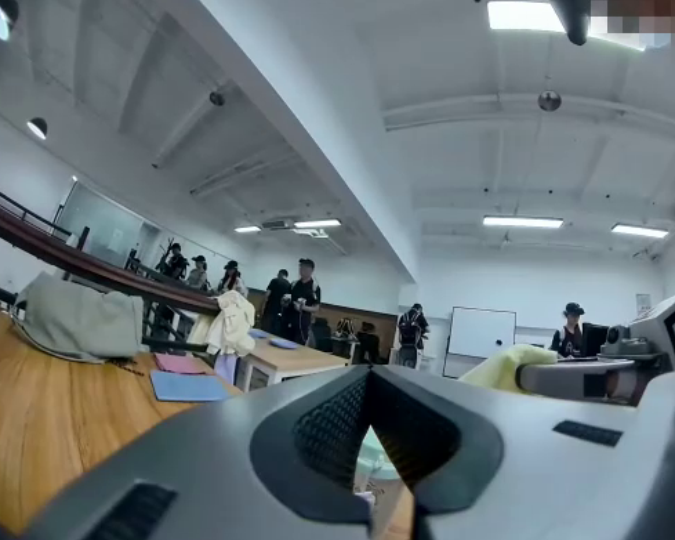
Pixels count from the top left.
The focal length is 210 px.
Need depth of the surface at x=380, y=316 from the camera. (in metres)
4.25 meters

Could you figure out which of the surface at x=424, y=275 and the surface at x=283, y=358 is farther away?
the surface at x=424, y=275

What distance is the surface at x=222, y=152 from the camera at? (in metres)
3.50 meters

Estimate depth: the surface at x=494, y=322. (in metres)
3.01 meters

